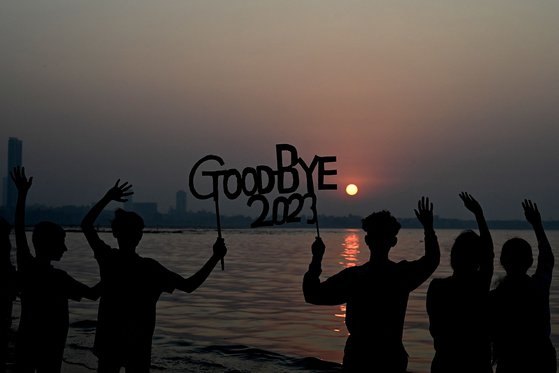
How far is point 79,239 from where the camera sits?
259 ft

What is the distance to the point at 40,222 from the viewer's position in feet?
16.3

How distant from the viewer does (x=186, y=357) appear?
40.5 ft

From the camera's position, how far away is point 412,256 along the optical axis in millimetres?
52688

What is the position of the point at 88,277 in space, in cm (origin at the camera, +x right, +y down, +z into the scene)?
(-951, 453, 2708)

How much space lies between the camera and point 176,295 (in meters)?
22.5

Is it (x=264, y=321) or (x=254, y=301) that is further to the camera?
(x=254, y=301)

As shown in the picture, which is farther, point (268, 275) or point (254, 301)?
point (268, 275)

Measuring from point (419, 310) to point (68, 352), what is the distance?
12.4m

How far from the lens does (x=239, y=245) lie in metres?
73.1

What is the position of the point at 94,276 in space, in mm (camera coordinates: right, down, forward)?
(-9364, 4548, 27375)

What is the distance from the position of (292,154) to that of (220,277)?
81.3ft

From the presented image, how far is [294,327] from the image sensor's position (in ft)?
53.3

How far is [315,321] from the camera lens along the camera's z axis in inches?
675

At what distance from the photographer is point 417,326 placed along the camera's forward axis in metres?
16.6

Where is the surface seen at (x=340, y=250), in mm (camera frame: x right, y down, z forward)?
(7360, 7605, 65000)

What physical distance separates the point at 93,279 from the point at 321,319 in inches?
532

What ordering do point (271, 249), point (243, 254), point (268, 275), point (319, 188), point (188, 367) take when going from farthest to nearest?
point (271, 249) > point (243, 254) > point (268, 275) > point (188, 367) > point (319, 188)

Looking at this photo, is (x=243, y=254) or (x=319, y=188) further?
(x=243, y=254)

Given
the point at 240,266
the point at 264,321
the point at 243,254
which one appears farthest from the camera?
the point at 243,254

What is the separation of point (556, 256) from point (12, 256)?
176ft

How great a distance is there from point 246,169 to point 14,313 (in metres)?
14.5

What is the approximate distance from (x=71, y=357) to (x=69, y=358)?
0.64 feet
